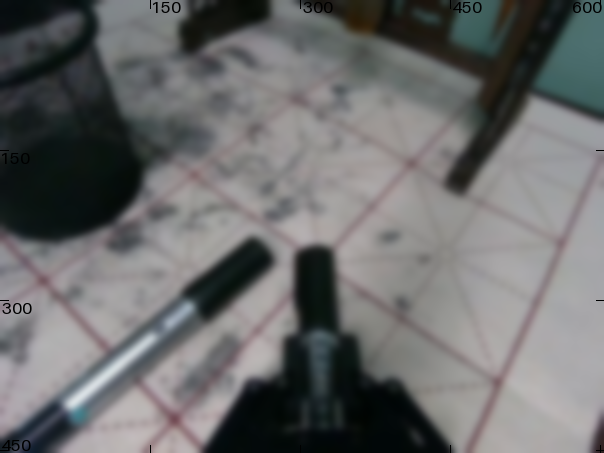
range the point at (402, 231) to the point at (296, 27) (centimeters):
24.6
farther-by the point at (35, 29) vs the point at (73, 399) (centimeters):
5.0
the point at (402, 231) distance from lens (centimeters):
23.3
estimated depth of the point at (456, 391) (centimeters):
17.8
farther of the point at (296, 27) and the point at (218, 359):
point at (296, 27)
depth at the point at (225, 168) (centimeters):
25.8
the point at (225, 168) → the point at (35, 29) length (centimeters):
12.2
